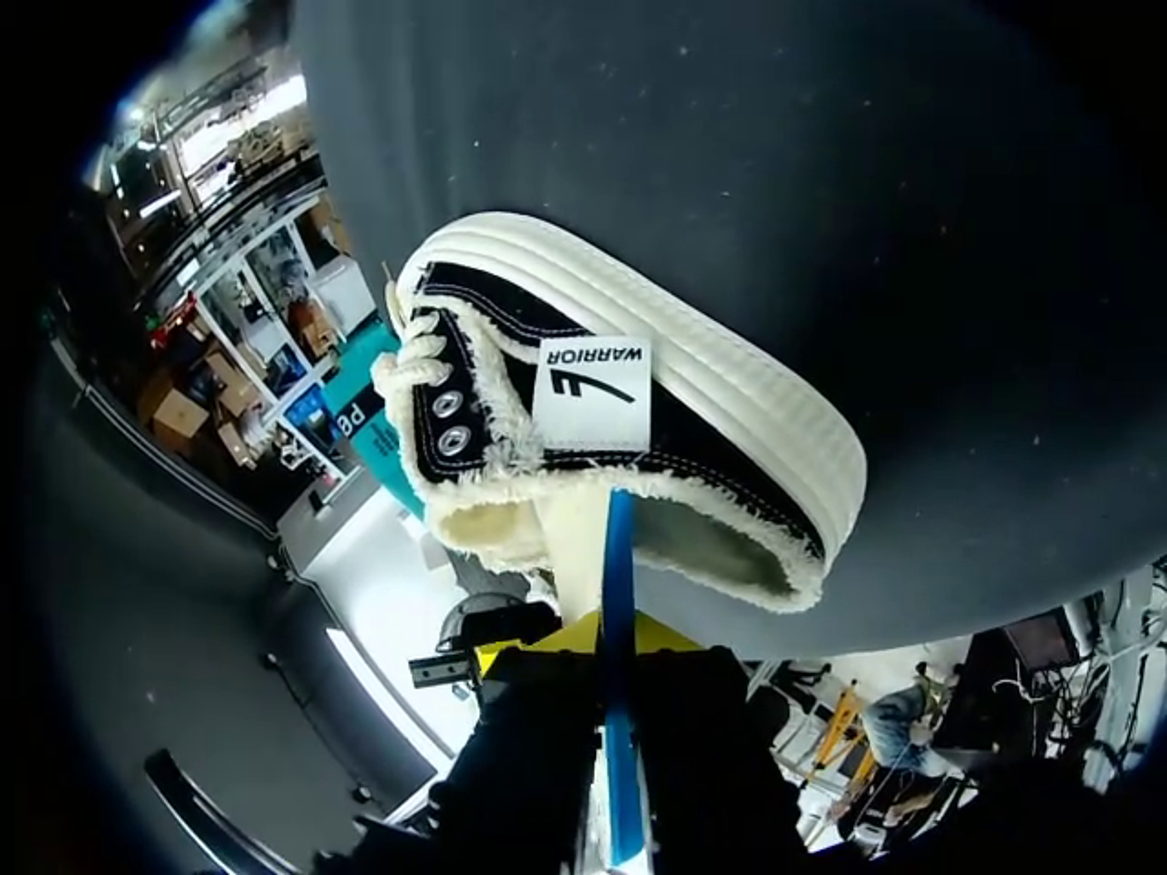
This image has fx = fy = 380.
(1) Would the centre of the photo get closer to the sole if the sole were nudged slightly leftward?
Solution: Yes
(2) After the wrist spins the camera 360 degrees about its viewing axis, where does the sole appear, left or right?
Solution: Right
